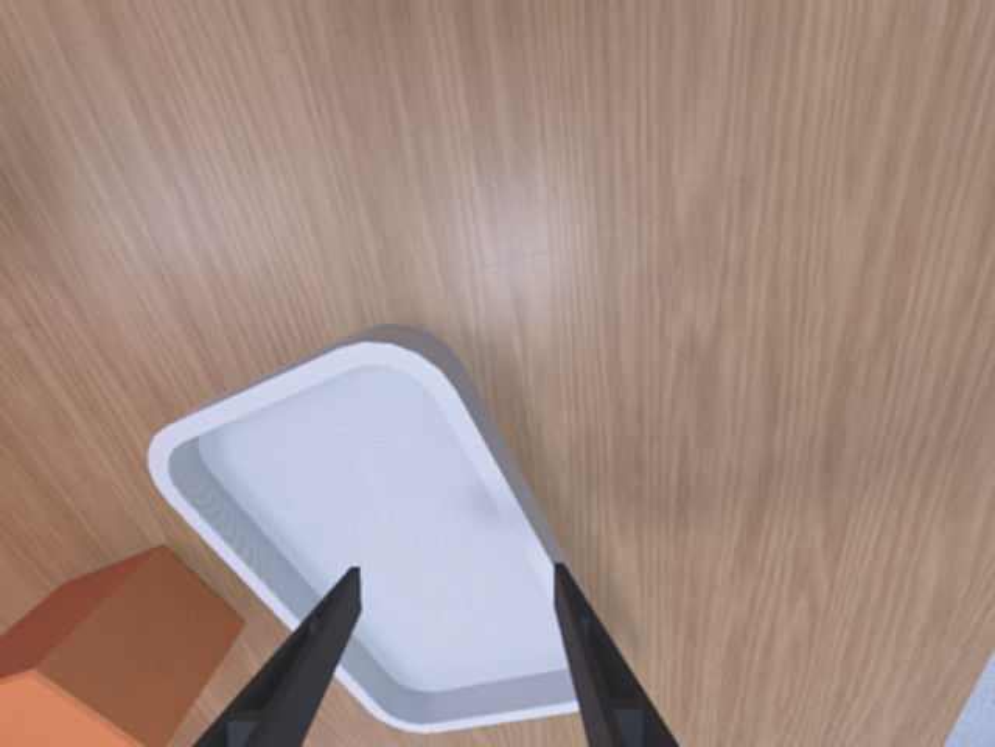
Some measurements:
If we only count the gripper's forward direction, how far is the block @ (114,655) from the fingertips (cm)? No need to be exact.

3

In order to align with the block @ (114,655), should the arm translate left or right?

left

Robot, how far are your fingertips from the tray @ (387,517) (cm)? No need to be exact.

5

If I'm the end effector, what's the offset to the point at (775,662) from my fingertips (cm)? No need to be exact. Count right and down and forward as positive.

[+15, +7, +5]

Please say distance from gripper finger tip until the point at (510,487). Measure in cm. No need to be exact.

4

